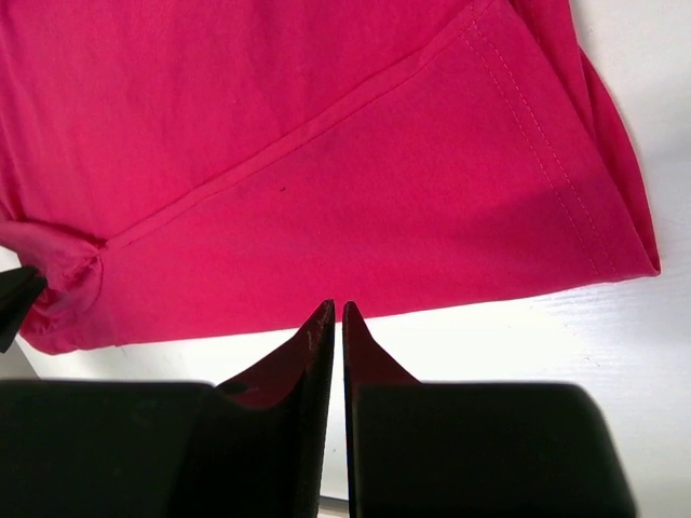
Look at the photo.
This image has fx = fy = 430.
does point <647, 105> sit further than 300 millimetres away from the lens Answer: no
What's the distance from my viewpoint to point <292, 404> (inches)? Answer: About 2.5 inches.
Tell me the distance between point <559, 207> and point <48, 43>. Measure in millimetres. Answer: The distance is about 368 millimetres.
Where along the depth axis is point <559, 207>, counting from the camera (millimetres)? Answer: 182 millimetres, roughly.
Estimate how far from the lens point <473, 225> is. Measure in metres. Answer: Its depth is about 0.205 metres.
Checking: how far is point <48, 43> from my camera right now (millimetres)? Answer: It's roughly 311 millimetres from the lens.
